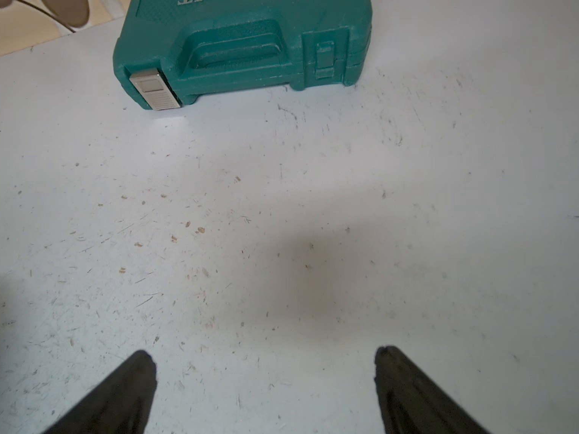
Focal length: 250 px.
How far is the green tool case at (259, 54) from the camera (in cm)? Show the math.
Real span ≈ 23.7 cm
Edges: (113, 54), (365, 54)
Span in the image = 365 - 113 = 252 px
Distance = focal length × real span / span in the image = 250 × 23.7 / 252 = 23.5 cm
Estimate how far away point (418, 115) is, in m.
0.23
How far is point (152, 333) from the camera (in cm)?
20.3
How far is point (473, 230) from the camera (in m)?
0.19
